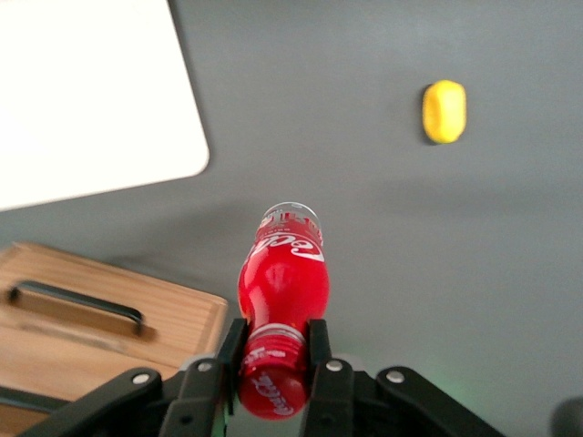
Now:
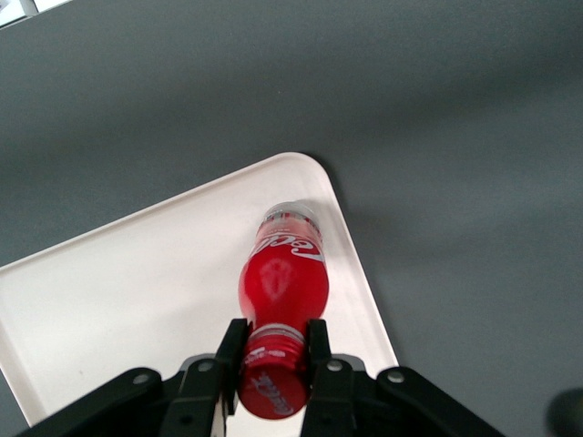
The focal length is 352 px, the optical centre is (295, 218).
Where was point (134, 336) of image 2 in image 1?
[12, 86]
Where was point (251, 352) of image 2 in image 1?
moved
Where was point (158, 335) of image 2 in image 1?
[32, 89]
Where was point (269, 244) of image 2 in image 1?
moved
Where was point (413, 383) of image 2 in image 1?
on the gripper
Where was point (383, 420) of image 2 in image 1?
on the gripper
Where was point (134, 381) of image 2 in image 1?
on the gripper
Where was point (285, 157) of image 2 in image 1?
out of view
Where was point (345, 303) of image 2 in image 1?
[172, 87]
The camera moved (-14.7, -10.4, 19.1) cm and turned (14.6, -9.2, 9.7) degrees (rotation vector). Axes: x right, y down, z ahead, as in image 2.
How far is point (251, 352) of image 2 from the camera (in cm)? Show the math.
In image 1: it moved, so can't triangulate
Depth ≈ 12.4 cm
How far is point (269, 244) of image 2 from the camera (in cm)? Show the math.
In image 1: it moved, so can't triangulate
Depth ≈ 19.3 cm
